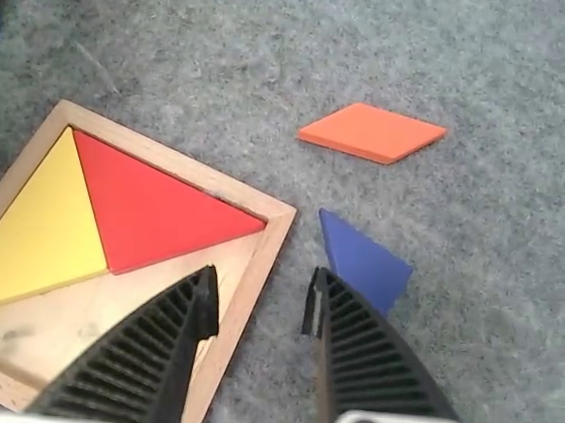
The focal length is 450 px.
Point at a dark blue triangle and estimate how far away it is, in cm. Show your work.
Pixel: (363, 263)
Edge pixels: (323, 237), (401, 293)
Apparent size = √((401 − 323)² + (293 − 237)²) = 96 px
Actual size ≈ 4.1 cm
Depth = focal length × actual size / apparent size = 450 × 4.1 / 96 = 19.2 cm
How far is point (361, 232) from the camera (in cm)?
21.7
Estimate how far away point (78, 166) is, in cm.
20.5
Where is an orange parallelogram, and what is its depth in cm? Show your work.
Pixel: (370, 130)
Edge pixels: (364, 159), (379, 109)
Apparent size = √((379 − 364)² + (159 − 109)²) = 52 px
Actual size ≈ 2.8 cm
Depth = focal length × actual size / apparent size = 450 × 2.8 / 52 = 24.2 cm
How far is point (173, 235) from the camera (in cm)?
19.9
